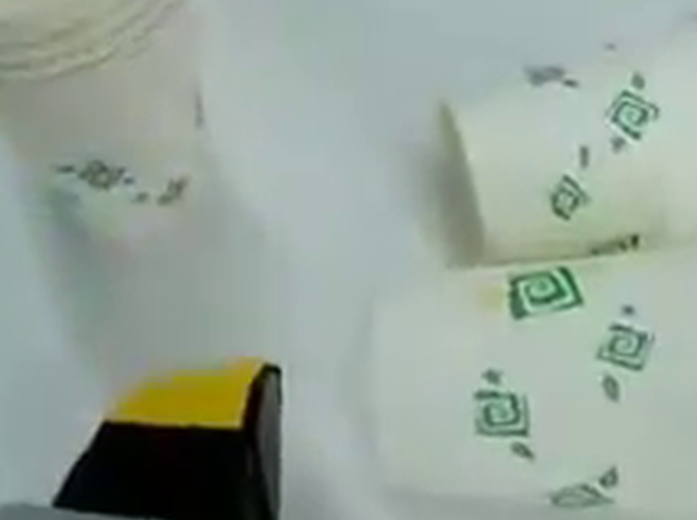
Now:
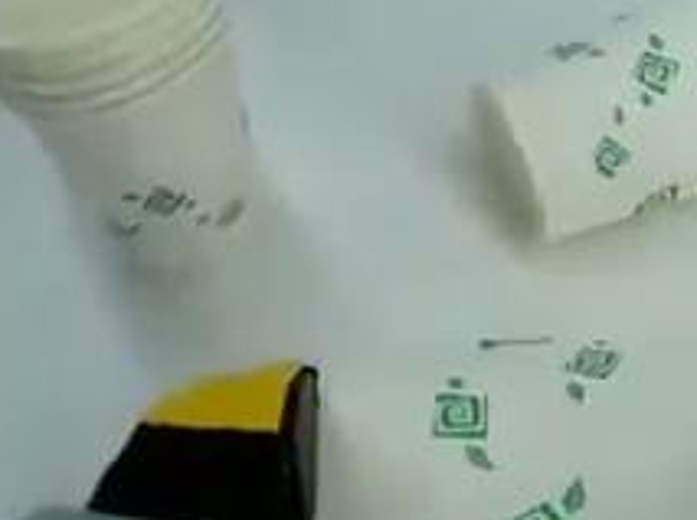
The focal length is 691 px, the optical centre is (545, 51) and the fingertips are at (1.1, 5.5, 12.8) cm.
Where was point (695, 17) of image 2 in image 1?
[685, 62]
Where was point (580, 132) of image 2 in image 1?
[540, 168]
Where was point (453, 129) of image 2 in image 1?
[420, 136]
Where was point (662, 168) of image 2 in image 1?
[624, 216]
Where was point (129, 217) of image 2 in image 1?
[67, 187]
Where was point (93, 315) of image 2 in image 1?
[28, 278]
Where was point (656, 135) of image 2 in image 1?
[621, 182]
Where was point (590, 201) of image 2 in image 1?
[540, 241]
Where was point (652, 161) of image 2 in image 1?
[613, 208]
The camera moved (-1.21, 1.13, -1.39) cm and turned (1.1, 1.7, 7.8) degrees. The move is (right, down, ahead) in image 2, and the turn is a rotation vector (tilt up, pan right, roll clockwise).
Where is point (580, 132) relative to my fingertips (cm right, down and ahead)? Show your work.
Same point in image 1: (540, 168)
Lens distortion: small
With the camera's turn undone = (540, 168) rotated by (-1.1, -1.7, -7.8) degrees = (536, 183)
Shift in y = 183 − 132 = 51 px
Pixels from centre = 183 − 51 = 132 px
Depth = (focal length × move down − pixels from centre × move ahead) / shift = (691 × 1.13 − 132 × (-1.39)) / 51 = (780.83 − (-183.48)) / 51 = 964.31 / 51 = 18.9 cm
Right of the camera = (x − centre x) × depth / focal length = (580 − 545) × 18.9 / 691 = 1.0 cm
Down from the camera = (y − centre y) × depth / focal length = (132 − 51) × 18.9 / 691 = 2.2 cm
Offset = (right, down, depth) − fingertips = (1.0, 2.2, 18.9) − (1.1, 5.5, 12.8) = (-0.1, -3.3, 6.1) cm
If I closed now, would that point be between the fingertips? no
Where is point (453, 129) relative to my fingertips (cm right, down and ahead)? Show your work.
Same point in image 1: (420, 136)
Lens distortion: small
With the camera's turn undone = (420, 136) rotated by (-1.1, -1.7, -7.8) degrees = (412, 168)
Shift in x = 412 − 453 = -41 px
Pixels from centre = 412 − 545 = -133 px
Depth = (focal length × move right − pixels from centre × move ahead) / shift = (691 × (-1.21) − (-133) × (-1.39)) / (-41) = (-836.11 − 184.87) / (-41) = -1020.98 / (-41) = 24.9 cm
Right of the camera = (x − centre x) × depth / focal length = (453 − 545) × 24.9 / 691 = -3.3 cm
Down from the camera = (y − centre y) × depth / focal length = (129 − 51) × 24.9 / 691 = 2.8 cm
Offset = (right, down, depth) − fingertips = (-3.3, 2.8, 24.9) − (1.1, 5.5, 12.8) = (-4.4, -2.7, 12.1) cm
If I closed now, would that point be between the fingertips? no
